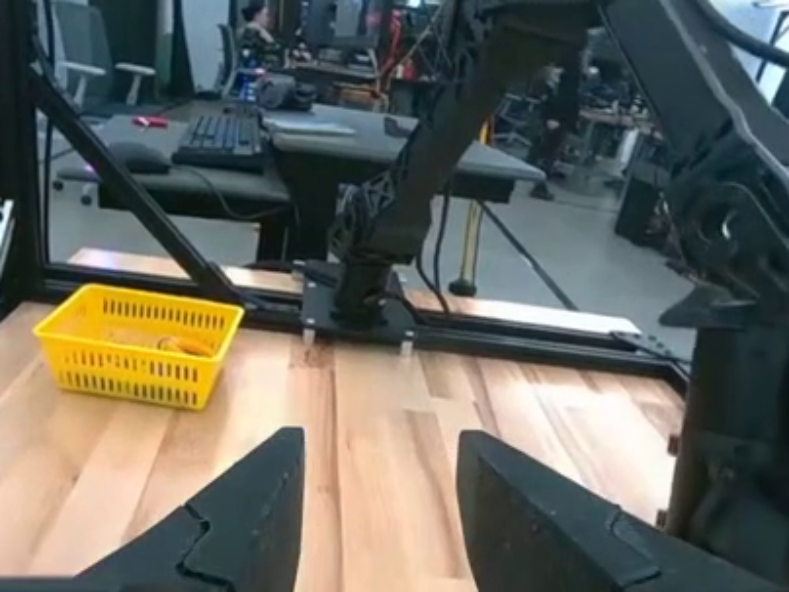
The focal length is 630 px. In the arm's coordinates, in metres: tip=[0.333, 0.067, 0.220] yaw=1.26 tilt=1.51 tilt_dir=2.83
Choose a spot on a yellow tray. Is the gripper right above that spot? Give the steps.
Yellow tray: at (145, 366)
Going straight down, the gripper lands: below the picture
Error right in the picture ≈ -0.142 m
Error up in the picture ≈ 0.367 m
Picture right, in the arm's axes = (cos(yaw), sin(yaw)) = (cos(1.26), sin(1.26)) = (0.306, 0.952)
Picture up, in the arm's axes = (-sin(yaw), cos(yaw)) = (-0.952, 0.306)
Move = error right × picture right + error up × picture up = -0.142 × (0.306, 0.952) + 0.367 × (-0.952, 0.306) = (-0.393, -0.023) m
Goal = tip + move = (0.333, 0.067) + (-0.393, -0.023) = (-0.060, 0.044) m
Distance to move = √((-0.393)² + (-0.023)²) = 0.394 m
Lined up (within 0.02 m)? 0.394 ≥ 0.02, so no
